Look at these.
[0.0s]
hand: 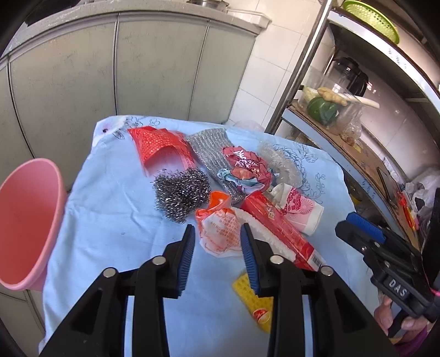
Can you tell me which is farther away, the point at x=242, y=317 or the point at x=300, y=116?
The point at x=300, y=116
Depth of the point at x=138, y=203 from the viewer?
7.6in
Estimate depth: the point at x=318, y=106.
15.9in
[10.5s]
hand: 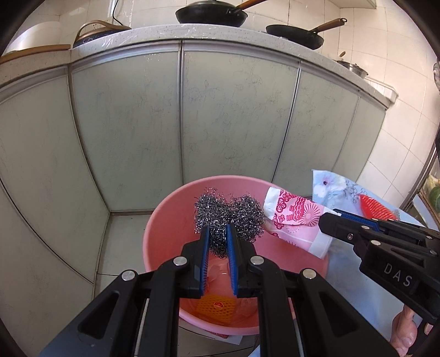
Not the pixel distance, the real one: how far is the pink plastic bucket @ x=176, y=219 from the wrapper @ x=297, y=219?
6.6in
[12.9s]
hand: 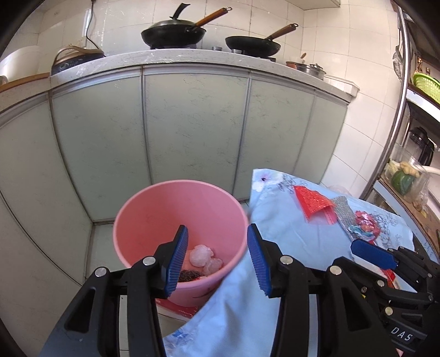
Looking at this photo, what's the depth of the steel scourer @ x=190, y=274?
13.9in
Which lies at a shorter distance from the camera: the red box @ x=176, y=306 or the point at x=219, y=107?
The red box @ x=176, y=306
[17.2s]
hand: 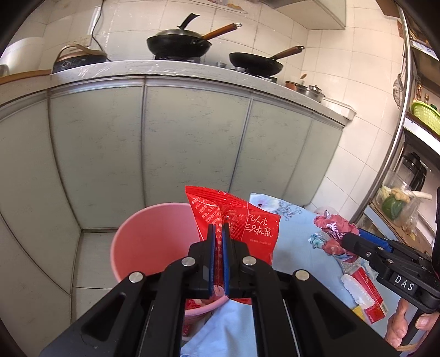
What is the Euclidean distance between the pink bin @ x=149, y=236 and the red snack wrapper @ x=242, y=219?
10.6in
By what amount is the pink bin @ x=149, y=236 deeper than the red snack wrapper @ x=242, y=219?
7.6in
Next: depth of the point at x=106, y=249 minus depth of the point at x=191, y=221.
11.1in
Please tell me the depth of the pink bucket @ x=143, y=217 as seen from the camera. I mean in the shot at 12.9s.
12.6in
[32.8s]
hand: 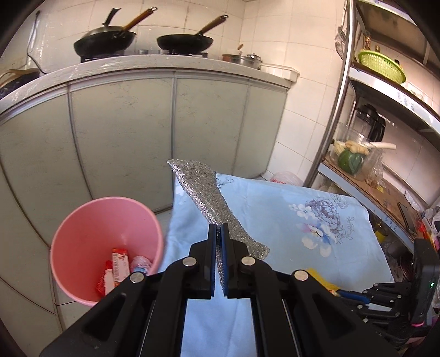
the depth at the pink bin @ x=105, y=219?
12.1in
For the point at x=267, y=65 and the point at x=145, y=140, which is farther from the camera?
The point at x=267, y=65
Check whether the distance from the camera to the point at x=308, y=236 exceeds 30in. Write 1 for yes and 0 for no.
0
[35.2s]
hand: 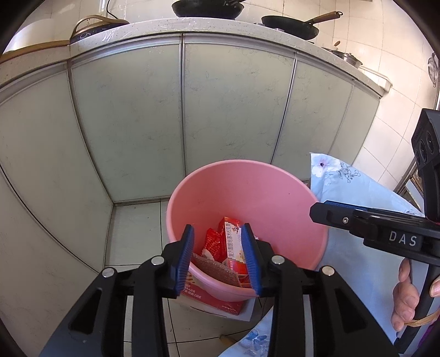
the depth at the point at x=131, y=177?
25.4in
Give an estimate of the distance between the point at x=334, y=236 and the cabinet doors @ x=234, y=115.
20.0in
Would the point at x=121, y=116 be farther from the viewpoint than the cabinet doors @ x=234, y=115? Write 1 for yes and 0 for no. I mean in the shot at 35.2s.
0
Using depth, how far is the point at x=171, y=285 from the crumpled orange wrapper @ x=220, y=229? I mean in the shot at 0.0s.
3.4in
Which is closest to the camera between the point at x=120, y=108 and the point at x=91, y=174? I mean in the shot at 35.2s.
The point at x=120, y=108
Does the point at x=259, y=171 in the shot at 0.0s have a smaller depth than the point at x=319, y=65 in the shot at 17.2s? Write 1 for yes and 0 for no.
1
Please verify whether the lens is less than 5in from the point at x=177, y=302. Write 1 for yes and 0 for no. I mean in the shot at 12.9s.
0
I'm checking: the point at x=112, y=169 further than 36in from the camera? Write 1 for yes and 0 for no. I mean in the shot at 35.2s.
0
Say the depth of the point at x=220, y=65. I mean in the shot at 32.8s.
22.7in
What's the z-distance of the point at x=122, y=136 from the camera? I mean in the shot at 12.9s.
20.9in
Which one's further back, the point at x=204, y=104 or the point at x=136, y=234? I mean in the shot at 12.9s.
The point at x=204, y=104
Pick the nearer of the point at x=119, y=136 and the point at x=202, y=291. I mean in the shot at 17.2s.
The point at x=202, y=291
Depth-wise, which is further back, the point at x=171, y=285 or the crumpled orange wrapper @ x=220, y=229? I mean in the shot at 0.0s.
The crumpled orange wrapper @ x=220, y=229
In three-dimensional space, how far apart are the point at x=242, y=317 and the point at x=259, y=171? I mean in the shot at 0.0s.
6.8in
